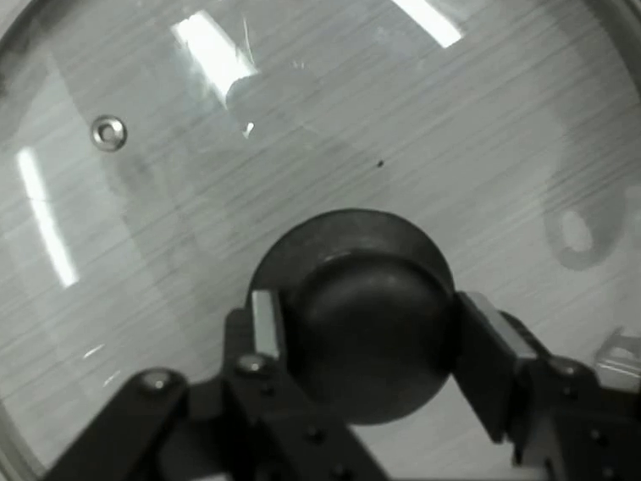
Find the real distance, not the image one, between pixel column 395, row 24 and pixel column 566, row 453. Report lengths in cm.
=> 15.1 centimetres
distance camera pixel column 572, row 440
Report lengths in cm.
=> 10.1 centimetres
I need to know: is pixel column 395, row 24 nearer the camera than pixel column 185, row 411 is?
=> No
Looking at this photo, what's the depth of pixel column 502, row 257? Report lengths in cm.
=> 23.7 centimetres
